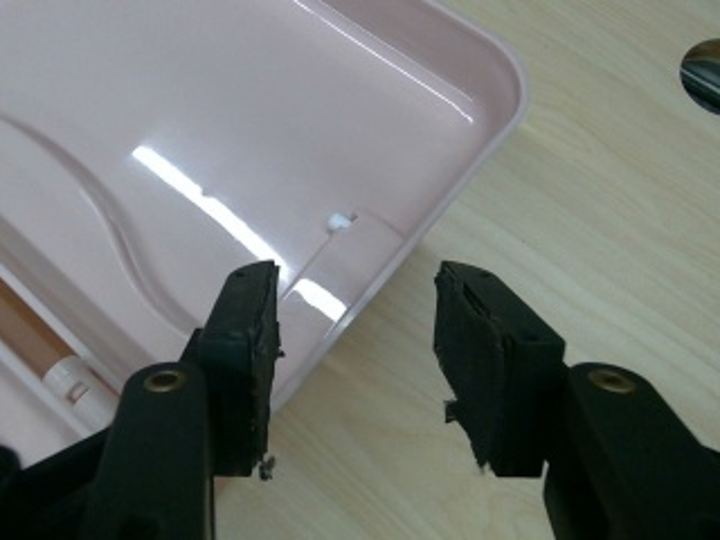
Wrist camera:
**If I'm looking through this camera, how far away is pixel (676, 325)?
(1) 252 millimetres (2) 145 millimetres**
1

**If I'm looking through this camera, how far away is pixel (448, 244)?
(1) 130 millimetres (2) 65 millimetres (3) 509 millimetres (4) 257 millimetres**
4

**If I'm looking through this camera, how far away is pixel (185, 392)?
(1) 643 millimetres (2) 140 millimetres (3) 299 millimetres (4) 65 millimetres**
4

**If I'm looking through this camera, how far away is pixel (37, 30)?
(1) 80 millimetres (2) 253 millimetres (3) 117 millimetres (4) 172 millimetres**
4

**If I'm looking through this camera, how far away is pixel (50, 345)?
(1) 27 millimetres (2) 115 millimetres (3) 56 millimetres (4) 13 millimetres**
2

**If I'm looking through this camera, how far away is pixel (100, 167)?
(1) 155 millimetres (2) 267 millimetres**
1

